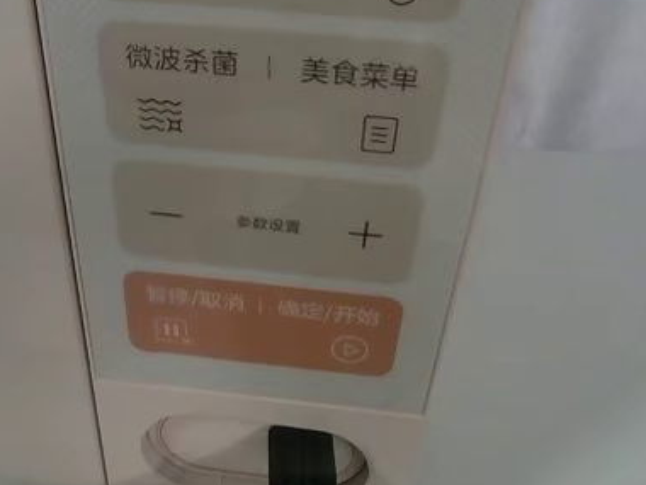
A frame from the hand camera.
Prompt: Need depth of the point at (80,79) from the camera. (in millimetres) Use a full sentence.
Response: The z-distance from the camera to the point at (80,79) is 113 mm.

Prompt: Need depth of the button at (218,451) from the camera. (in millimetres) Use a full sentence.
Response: The z-distance from the camera to the button at (218,451) is 171 mm.

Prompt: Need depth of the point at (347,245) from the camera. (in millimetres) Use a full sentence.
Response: The z-distance from the camera to the point at (347,245) is 131 mm.

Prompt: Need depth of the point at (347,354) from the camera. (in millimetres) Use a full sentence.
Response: The z-distance from the camera to the point at (347,354) is 148 mm.

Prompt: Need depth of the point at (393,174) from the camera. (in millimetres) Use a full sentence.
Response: The z-distance from the camera to the point at (393,174) is 121 mm.

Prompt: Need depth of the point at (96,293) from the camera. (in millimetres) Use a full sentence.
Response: The z-distance from the camera to the point at (96,293) is 142 mm.

